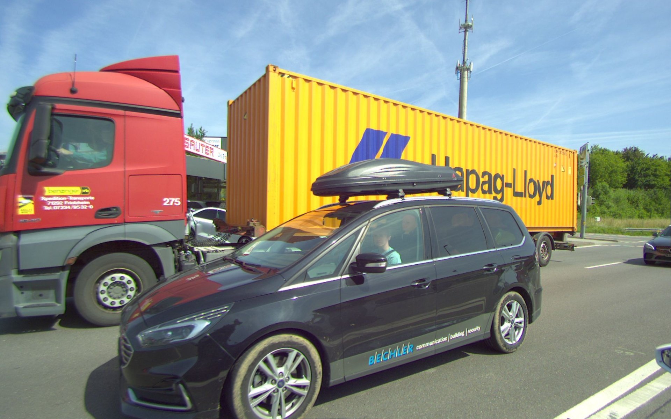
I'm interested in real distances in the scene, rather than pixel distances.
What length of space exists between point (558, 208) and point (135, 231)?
42.9 ft

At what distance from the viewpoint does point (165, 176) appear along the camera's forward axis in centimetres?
514

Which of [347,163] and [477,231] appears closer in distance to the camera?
[477,231]

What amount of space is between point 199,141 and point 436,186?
3672mm

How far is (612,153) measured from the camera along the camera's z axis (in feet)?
238

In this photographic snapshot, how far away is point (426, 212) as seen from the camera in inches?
138

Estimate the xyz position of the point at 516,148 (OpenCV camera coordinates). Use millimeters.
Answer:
(5469, -1867, 10569)

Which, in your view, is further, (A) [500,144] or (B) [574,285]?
(A) [500,144]

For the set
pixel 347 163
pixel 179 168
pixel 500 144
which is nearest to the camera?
pixel 179 168

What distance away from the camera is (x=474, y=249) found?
4.18 m

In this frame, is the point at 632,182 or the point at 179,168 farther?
the point at 632,182

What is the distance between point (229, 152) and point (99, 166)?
1785mm

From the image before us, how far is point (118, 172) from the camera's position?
4.78 metres

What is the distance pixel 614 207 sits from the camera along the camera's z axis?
65.0 m

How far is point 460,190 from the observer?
14.3 ft

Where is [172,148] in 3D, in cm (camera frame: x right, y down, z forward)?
(-251, -93, 521)

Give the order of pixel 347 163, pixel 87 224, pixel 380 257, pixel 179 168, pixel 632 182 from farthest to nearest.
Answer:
pixel 632 182 → pixel 347 163 → pixel 179 168 → pixel 87 224 → pixel 380 257

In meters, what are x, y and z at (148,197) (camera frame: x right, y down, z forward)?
(-2.76, -0.21, 4.99)

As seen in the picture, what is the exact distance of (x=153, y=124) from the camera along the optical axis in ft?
16.9

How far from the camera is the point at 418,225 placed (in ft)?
12.3

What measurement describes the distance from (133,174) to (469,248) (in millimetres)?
4672

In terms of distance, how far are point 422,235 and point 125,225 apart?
13.4ft

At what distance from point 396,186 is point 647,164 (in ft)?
333
